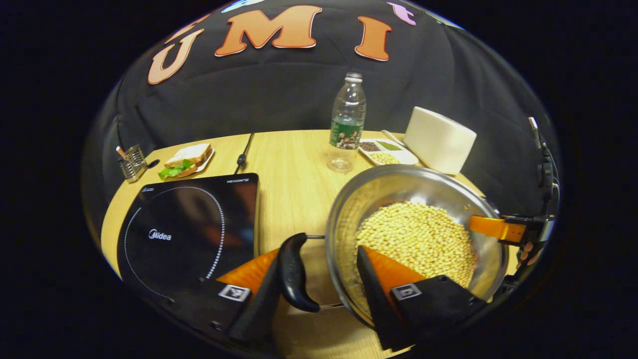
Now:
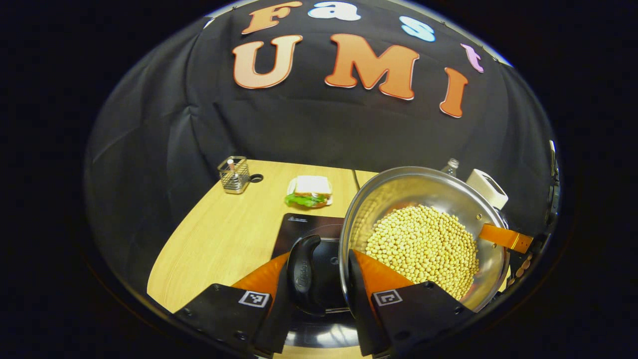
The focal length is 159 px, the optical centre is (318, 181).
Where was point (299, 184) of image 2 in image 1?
[179, 159]
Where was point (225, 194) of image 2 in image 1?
[128, 184]
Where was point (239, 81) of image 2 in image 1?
[150, 80]
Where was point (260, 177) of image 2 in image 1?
[157, 162]
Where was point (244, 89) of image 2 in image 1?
[153, 86]
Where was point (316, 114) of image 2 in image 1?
[208, 87]
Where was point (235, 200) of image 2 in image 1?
[132, 188]
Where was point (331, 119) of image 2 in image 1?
[223, 87]
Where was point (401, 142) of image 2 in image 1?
[309, 94]
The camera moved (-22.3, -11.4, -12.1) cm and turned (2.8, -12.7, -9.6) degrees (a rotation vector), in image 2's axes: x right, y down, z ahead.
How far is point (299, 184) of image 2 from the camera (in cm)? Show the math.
Match in image 1: (179, 159)
Lens distortion: too large to triangulate
Estimated depth ≈ 49.8 cm
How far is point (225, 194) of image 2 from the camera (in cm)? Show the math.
Match in image 1: (128, 184)
Lens distortion: too large to triangulate
Estimated depth ≈ 47.6 cm
